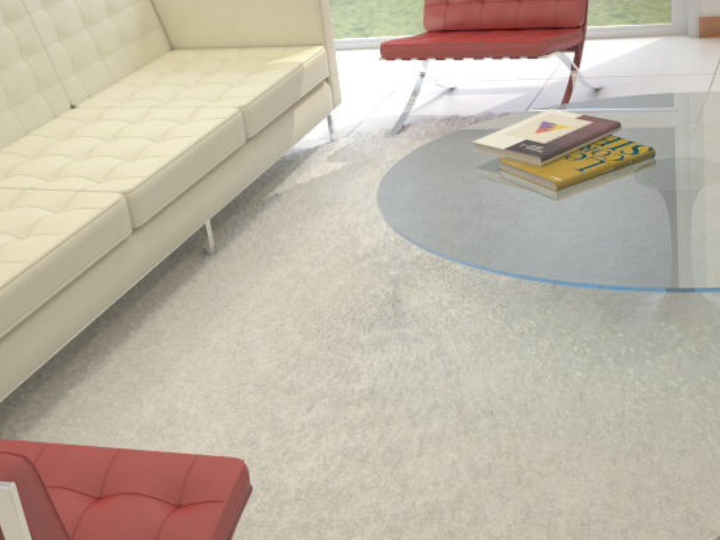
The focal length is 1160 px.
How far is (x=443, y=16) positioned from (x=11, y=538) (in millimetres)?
3954

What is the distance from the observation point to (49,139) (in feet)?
13.0

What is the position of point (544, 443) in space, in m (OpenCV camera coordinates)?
(0.42, 0.40, 2.73)

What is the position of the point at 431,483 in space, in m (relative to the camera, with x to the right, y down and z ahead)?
(0.16, 0.48, 2.64)

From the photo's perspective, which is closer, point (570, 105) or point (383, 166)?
point (570, 105)

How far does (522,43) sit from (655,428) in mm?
2098

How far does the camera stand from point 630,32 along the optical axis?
575cm

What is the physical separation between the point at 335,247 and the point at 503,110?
144 cm

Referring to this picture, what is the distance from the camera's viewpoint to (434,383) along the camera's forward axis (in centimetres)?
302

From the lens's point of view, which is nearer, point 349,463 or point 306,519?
point 306,519

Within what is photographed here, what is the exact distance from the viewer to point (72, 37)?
4358 mm

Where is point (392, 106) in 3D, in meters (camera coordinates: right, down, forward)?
(0.15, -0.74, 5.26)

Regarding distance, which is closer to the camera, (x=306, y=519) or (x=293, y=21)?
(x=306, y=519)

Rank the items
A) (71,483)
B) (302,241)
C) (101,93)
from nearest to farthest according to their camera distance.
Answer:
(71,483)
(302,241)
(101,93)

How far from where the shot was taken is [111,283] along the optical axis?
3320 mm

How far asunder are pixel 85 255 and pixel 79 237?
6 centimetres

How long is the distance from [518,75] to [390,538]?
3.37 metres

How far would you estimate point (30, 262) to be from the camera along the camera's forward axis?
117 inches

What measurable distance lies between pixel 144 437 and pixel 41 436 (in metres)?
0.29

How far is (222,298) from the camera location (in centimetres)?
364

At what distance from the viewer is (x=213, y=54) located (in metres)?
4.76

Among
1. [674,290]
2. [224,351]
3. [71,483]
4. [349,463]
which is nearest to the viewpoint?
[71,483]

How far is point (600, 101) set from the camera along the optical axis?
3.66m
